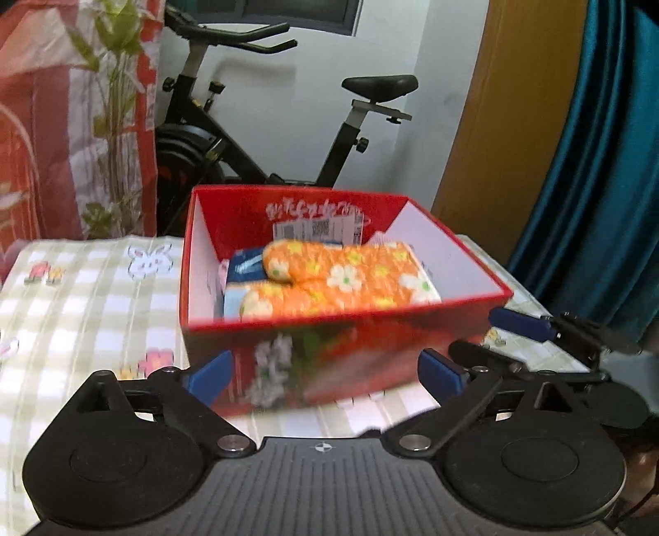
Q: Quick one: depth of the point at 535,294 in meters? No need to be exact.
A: 0.82
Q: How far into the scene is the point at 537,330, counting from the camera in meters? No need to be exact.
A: 0.19
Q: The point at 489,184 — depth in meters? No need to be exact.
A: 0.72
